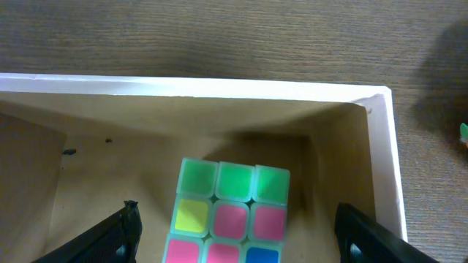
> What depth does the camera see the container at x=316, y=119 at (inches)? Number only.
4.8
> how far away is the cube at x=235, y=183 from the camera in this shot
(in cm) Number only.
12.1
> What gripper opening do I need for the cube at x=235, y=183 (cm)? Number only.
1.8
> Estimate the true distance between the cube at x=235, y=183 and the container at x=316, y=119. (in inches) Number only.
2.1
